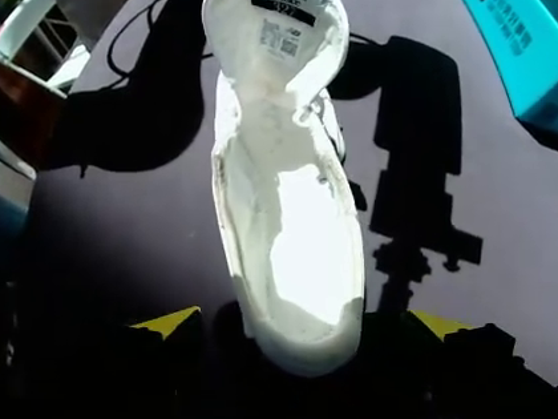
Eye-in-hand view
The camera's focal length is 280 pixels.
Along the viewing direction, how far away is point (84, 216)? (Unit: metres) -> Approx. 0.255 metres
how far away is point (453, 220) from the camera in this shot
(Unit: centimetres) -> Approx. 23.5 centimetres
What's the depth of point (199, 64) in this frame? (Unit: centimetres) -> Approx. 30.0 centimetres
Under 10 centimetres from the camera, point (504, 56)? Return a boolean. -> False
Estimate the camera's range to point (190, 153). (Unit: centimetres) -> Approx. 26.6 centimetres
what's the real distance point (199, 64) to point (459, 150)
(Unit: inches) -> Approx. 12.5 inches
